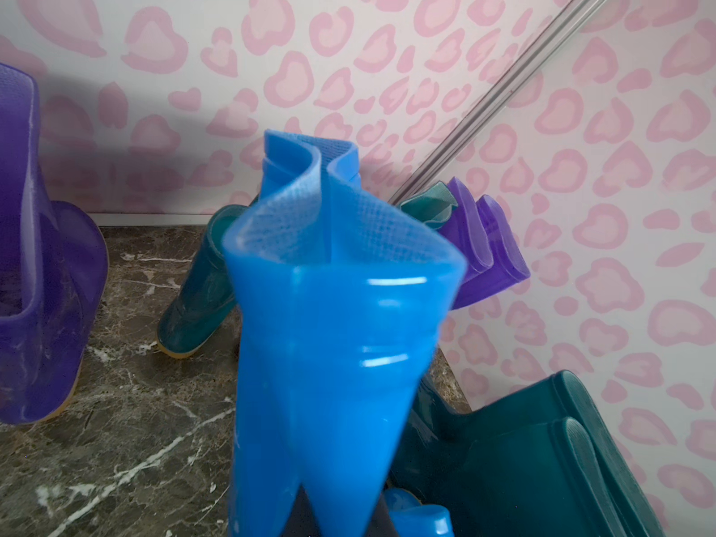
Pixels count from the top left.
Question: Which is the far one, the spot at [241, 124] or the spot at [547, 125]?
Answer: the spot at [547, 125]

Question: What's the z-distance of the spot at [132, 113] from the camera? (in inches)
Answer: approx. 13.3 in

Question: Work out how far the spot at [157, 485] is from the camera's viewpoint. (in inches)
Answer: approx. 12.1 in

